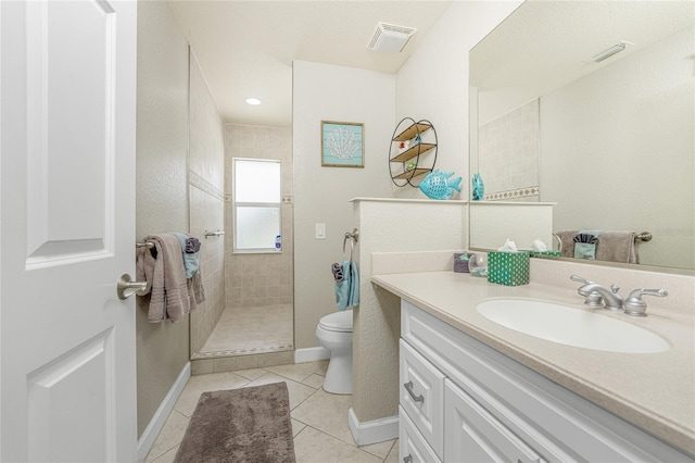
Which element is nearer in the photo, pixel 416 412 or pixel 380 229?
pixel 416 412

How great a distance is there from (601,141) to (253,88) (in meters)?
2.70

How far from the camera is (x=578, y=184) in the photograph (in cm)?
101

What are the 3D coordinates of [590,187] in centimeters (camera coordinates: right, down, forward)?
(86, -16, 97)

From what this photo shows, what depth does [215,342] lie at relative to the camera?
7.88ft

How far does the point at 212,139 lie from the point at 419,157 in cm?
209

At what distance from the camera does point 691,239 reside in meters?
0.74

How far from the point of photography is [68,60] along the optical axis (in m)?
0.56

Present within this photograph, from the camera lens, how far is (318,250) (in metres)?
2.28

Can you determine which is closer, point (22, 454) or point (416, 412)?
point (22, 454)

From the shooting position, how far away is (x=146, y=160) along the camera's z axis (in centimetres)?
134

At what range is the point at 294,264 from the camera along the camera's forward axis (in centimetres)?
223

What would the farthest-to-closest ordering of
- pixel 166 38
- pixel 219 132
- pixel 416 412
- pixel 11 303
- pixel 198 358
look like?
1. pixel 219 132
2. pixel 198 358
3. pixel 166 38
4. pixel 416 412
5. pixel 11 303

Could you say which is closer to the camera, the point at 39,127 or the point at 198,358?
the point at 39,127

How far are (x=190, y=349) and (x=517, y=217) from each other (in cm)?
233

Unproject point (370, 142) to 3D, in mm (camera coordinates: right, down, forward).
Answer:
(200, -760, 2369)

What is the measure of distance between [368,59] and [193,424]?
2.71m

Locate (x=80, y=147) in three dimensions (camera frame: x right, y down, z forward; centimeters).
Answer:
(-58, -18, 60)

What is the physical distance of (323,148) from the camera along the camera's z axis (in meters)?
2.25

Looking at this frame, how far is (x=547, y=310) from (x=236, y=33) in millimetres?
2375

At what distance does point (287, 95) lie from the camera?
2.81 meters

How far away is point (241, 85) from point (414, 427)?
291 cm

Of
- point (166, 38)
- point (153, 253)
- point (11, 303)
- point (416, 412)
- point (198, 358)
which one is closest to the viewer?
point (11, 303)
